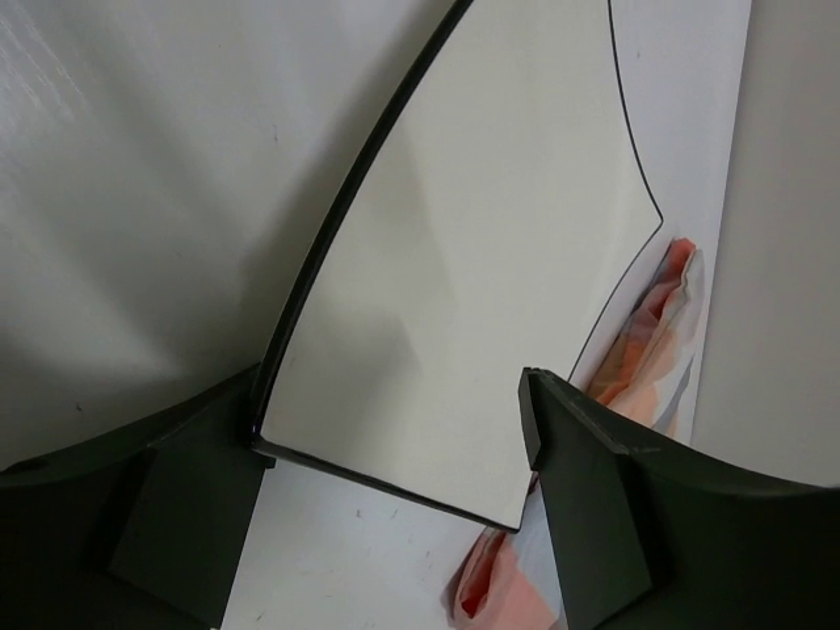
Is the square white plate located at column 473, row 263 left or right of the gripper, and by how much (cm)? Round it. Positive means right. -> 3
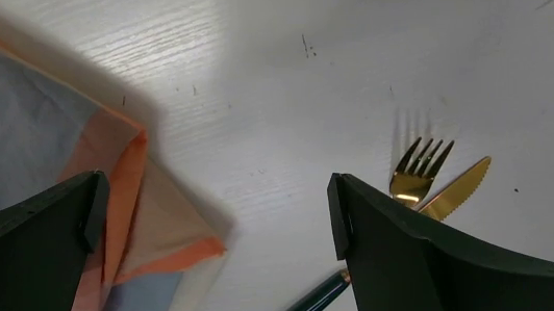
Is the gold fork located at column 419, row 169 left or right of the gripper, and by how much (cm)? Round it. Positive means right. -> 12
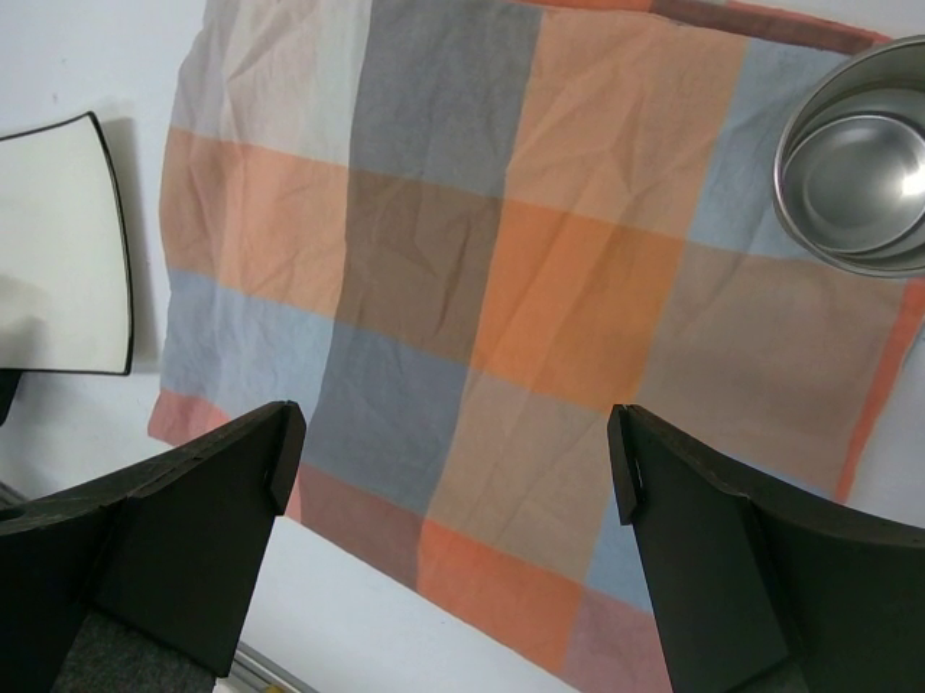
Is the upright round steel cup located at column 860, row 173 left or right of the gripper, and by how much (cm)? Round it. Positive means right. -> 18
